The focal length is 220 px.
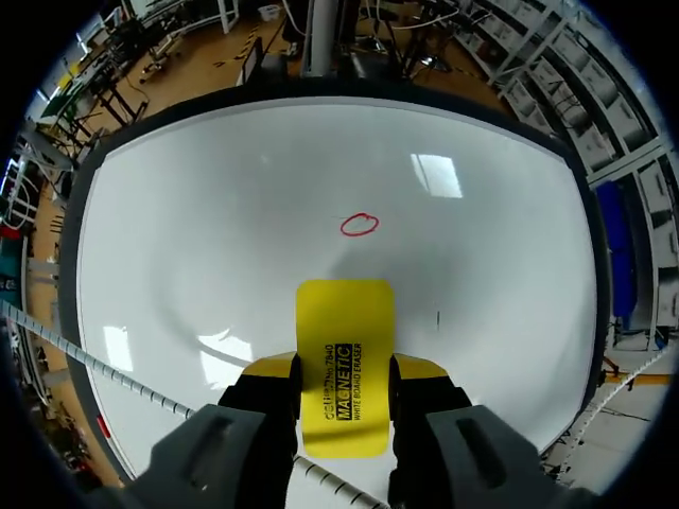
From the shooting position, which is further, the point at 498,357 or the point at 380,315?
the point at 498,357

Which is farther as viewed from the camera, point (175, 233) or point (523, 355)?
point (523, 355)

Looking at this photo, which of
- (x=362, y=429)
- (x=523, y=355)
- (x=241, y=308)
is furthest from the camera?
(x=523, y=355)

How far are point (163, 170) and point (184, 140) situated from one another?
0.041 m

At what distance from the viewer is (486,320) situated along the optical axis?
0.604 ft

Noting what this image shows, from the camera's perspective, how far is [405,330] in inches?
6.86

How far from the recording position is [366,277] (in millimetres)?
177

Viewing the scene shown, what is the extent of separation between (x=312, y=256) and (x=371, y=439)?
135mm

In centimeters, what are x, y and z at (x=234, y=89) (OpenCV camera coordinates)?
(-13.9, -21.5, 19.6)

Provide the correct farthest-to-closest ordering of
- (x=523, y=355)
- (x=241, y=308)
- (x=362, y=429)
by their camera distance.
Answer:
(x=523, y=355)
(x=241, y=308)
(x=362, y=429)

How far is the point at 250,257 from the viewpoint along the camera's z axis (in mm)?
169

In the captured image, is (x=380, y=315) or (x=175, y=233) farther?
(x=175, y=233)

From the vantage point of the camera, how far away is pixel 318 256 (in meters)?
0.175

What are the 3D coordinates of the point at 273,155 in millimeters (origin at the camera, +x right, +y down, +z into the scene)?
(-67, -97, 185)

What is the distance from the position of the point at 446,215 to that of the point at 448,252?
36 mm

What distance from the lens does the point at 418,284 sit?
18.1cm

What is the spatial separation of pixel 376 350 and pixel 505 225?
21.4 centimetres

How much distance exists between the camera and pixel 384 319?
10.3 cm

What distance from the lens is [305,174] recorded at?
185mm

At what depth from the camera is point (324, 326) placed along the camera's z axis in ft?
0.325

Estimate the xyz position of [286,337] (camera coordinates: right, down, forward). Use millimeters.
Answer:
(-45, 61, 163)

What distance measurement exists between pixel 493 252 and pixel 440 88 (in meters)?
1.773

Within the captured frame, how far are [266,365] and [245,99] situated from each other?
0.272 metres
